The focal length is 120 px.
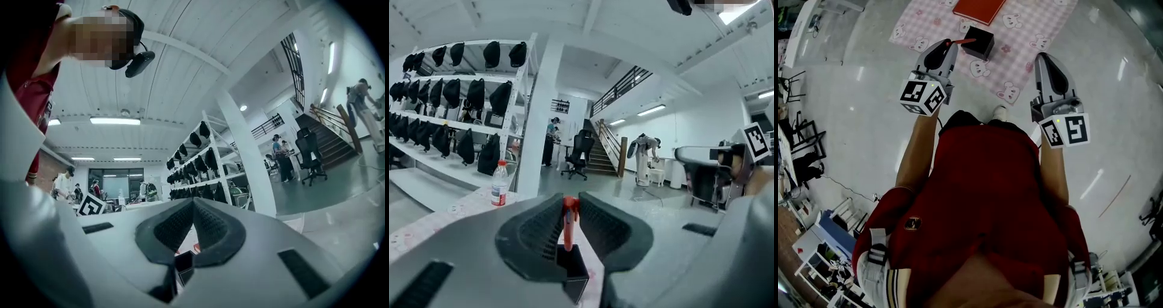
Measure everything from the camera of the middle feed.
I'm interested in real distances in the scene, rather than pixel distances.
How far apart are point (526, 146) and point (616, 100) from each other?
146.23 inches

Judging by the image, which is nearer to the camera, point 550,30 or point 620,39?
point 550,30

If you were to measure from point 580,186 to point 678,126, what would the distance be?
3276mm

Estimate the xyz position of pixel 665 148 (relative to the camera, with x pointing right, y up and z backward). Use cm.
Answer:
(262.4, 10.3, -337.8)

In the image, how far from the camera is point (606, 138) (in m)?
4.648

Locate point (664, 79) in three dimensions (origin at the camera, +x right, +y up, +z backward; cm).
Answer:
(193.4, 159.2, -213.2)

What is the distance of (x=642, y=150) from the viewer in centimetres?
298.4

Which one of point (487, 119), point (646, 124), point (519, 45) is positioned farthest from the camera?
point (646, 124)

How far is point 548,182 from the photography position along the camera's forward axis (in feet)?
7.164

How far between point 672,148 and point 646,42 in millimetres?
2914

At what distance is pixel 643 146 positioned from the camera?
2.982 m

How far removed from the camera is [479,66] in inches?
37.31

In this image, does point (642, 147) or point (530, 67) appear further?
point (642, 147)

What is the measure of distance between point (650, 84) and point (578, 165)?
2.694m

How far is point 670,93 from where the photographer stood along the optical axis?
111.34 inches

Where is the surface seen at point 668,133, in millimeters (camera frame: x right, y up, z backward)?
(2728, 559, -3328)

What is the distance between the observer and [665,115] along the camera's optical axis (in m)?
3.411

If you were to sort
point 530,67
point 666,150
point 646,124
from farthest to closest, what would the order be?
1. point 646,124
2. point 666,150
3. point 530,67

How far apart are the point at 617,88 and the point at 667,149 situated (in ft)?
9.914

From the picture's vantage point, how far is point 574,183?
2404 millimetres

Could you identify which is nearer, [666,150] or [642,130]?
[666,150]

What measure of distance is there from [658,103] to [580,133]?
3070mm

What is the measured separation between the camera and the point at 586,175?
10.858 feet
